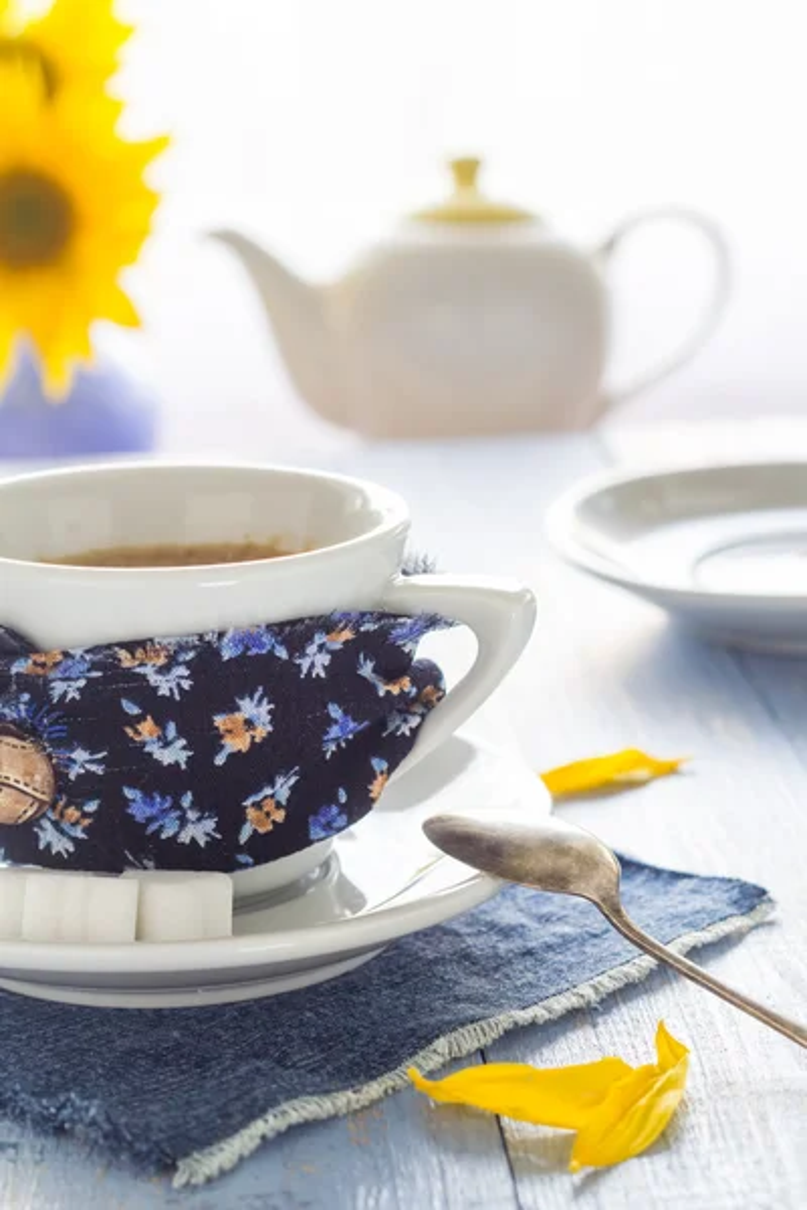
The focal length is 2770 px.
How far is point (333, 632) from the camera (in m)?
0.536
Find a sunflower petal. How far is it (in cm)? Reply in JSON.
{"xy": [529, 1090], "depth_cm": 49.2}
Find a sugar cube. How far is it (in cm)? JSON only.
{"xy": [77, 908], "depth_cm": 50.9}
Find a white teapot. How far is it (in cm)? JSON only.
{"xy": [460, 321], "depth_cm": 117.0}
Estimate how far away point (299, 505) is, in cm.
59.9
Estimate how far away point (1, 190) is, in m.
0.819
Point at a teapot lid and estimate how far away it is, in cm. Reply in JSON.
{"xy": [471, 200], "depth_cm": 118.5}
